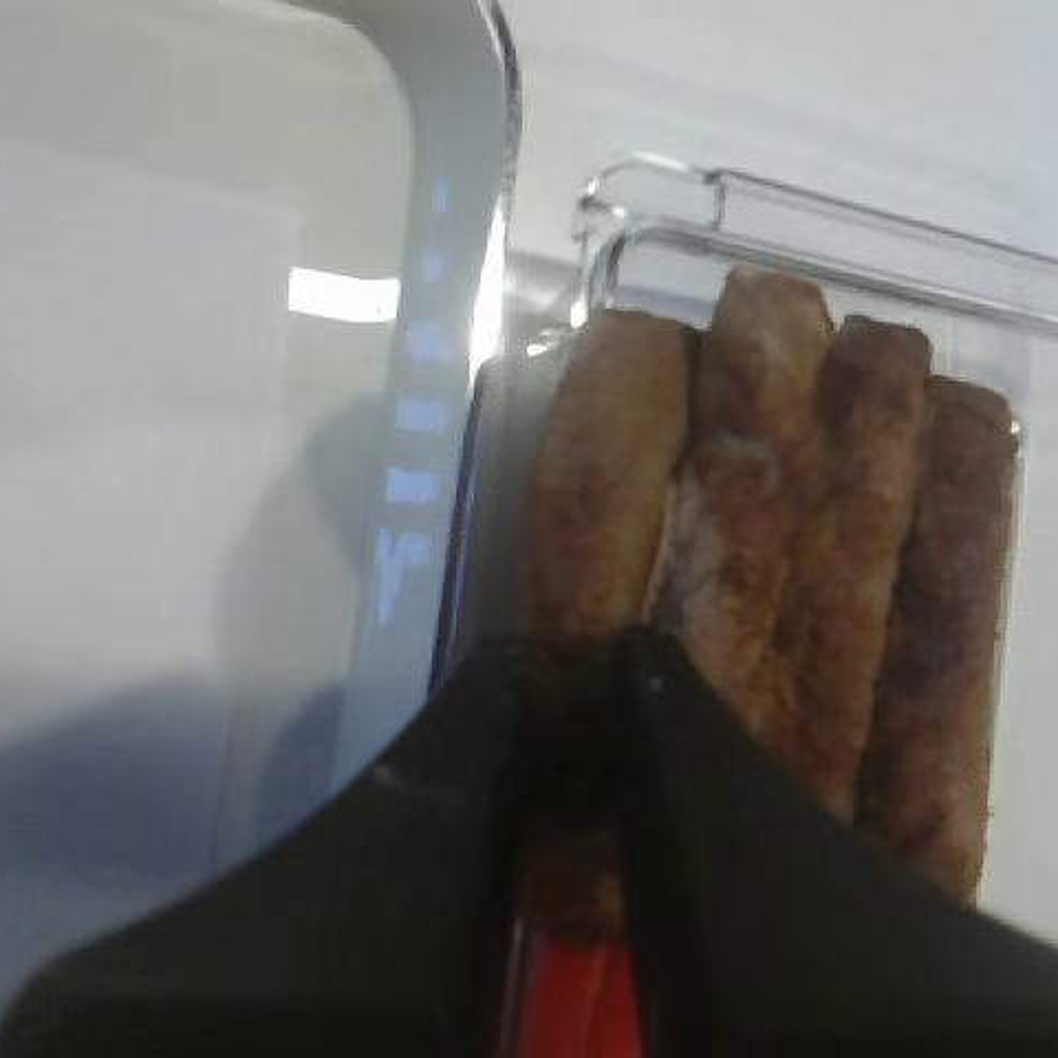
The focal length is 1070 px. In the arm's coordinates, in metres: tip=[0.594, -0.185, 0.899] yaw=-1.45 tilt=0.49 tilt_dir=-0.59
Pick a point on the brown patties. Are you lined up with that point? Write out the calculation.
Brown patties: pixel (834, 576)
Spot straight below the gripper: (572, 716)
Offset right in the picture ≈ 0.036 m
Offset up in the picture ≈ 0.015 m
Picture right, in the arm's axes = (cos(yaw), sin(yaw)) = (cos(-1.45), sin(-1.45)) = (0.121, -0.993)
Picture up, in the arm's axes = (-sin(yaw), cos(yaw)) = (0.993, 0.121)
Move = offset right × picture right + offset up × picture up = 0.036 × (0.121, -0.993) + 0.015 × (0.993, 0.121) = (0.019, -0.034) m
Goal = tip + move = (0.594, -0.185) + (0.019, -0.034) = (0.613, -0.219) m
Length of the move = √(0.019² + (-0.034)²) = 0.039 m
Lined up (within 0.02 m)? 0.039 ≥ 0.02, so no
